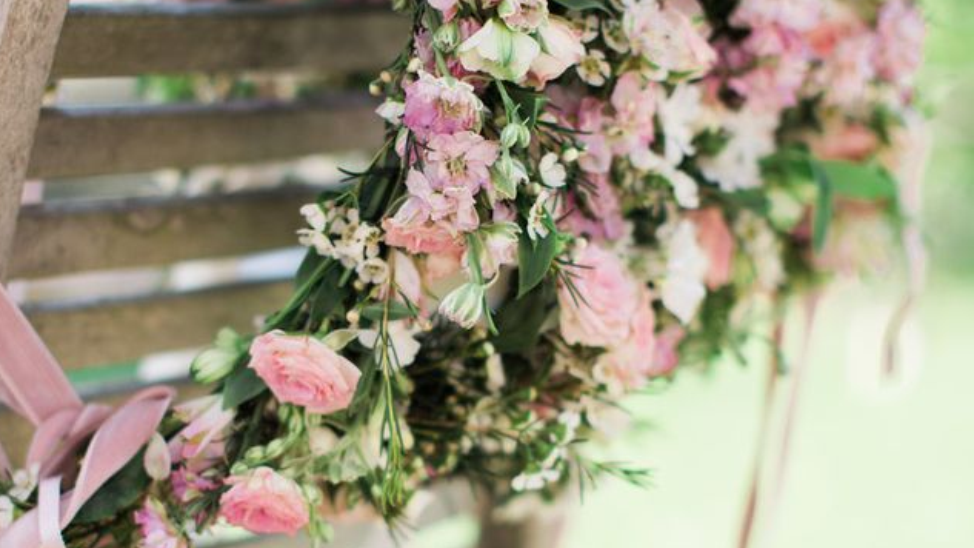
Q1. Let me know the depth of the wooden slat at (225,37). In inches, please. Tell me briefly.
A1. Looks like 47.2 inches.

Q2. Am I right that the pink flower cluster at (442,168) is closer to the camera than point (150,320), or not? Reply YES or NO.
A2. YES

Q3. Work out how far point (379,416) is from the camera's viewpoint. In inches, please. Tell me briefly.
A3. Estimated at 36.3 inches.

Q4. How far off is the wooden slat at (225,37) from the pink flower cluster at (442,168) in inches? Tell me briefly.
A4. Somewhere around 14.4 inches.

